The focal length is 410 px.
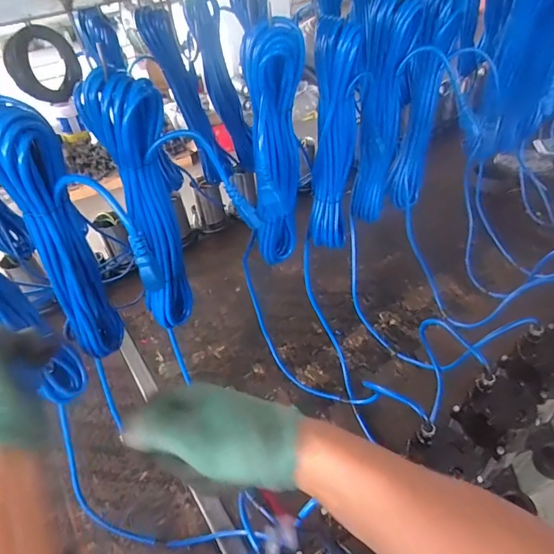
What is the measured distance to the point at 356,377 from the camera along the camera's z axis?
89.5 cm

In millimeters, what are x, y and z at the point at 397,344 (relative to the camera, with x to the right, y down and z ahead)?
(281, 158, 946)

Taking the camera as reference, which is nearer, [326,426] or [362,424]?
[326,426]

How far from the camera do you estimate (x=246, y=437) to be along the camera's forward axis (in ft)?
0.892

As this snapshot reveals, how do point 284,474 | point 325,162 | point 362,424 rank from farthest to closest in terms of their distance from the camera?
point 362,424 > point 325,162 > point 284,474

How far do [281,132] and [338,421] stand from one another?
0.580 m

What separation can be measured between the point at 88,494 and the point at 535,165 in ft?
5.576

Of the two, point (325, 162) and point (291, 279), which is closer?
point (325, 162)

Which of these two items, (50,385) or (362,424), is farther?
(362,424)

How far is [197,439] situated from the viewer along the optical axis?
0.883 ft

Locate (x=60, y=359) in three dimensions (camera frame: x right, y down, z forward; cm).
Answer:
(-27.7, 10.5, 52.0)

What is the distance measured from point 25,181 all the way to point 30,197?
0.019 metres

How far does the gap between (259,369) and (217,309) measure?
0.799 feet

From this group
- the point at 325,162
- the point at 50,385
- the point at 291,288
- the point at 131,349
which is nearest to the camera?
the point at 50,385

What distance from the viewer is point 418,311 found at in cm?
104.2

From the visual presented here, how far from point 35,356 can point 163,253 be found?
0.216m

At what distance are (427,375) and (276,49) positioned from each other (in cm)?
69.3

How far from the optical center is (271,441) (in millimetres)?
276

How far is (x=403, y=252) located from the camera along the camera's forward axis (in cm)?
113.7

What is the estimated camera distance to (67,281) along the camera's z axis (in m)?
0.458

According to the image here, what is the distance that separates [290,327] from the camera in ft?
3.353

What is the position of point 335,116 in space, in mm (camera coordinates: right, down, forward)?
(83, -227, 575)

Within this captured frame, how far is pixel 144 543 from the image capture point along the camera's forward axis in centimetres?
67.9
